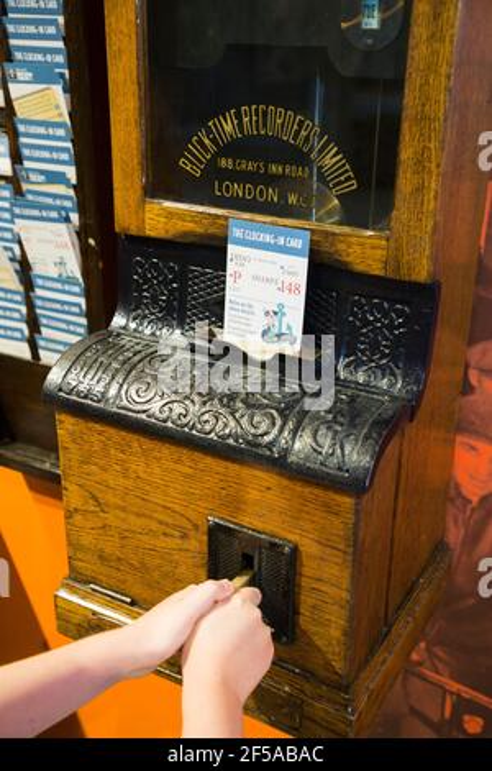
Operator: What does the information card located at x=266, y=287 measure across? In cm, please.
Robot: About 7.7 cm
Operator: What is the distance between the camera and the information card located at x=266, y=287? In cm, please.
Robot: About 115.8 cm
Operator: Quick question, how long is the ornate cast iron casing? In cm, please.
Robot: About 33.7 cm
